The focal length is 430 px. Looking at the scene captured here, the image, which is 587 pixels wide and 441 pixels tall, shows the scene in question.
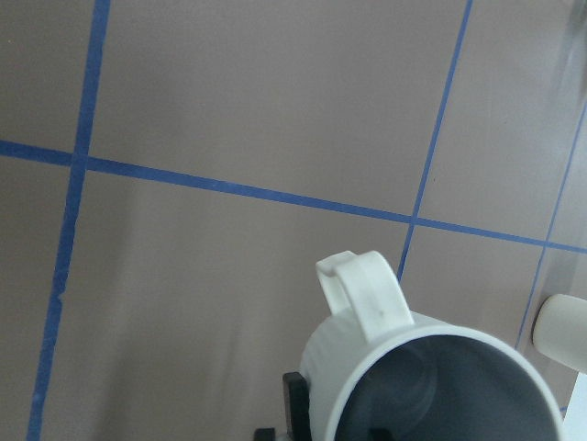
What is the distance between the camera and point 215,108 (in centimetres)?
36.1

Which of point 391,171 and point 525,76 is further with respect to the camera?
point 525,76

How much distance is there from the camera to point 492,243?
677 mm

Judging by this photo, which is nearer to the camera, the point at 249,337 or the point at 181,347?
the point at 181,347

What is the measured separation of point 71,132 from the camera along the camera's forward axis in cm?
30.2

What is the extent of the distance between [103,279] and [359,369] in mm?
248

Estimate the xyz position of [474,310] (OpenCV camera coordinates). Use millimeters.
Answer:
(291, 142, 687)

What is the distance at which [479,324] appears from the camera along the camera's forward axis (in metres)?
0.708

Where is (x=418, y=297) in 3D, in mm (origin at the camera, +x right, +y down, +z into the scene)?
(172, 102, 588)

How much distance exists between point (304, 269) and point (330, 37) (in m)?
0.235

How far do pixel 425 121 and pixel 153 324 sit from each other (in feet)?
1.252

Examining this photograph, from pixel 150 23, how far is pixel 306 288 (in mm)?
290

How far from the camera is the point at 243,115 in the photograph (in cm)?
37.7

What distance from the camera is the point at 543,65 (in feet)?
2.132

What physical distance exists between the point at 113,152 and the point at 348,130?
0.238 meters

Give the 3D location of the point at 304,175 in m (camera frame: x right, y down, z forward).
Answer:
(0.010, -0.047, 0.430)

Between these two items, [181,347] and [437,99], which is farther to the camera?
[437,99]

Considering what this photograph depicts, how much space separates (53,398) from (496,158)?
61.5 cm

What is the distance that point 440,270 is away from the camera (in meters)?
0.606

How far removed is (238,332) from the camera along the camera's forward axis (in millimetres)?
422

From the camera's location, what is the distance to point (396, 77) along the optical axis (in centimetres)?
47.6

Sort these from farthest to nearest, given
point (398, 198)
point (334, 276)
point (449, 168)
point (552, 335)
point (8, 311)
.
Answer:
point (552, 335) → point (449, 168) → point (398, 198) → point (8, 311) → point (334, 276)

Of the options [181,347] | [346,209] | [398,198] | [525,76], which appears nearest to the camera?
[181,347]
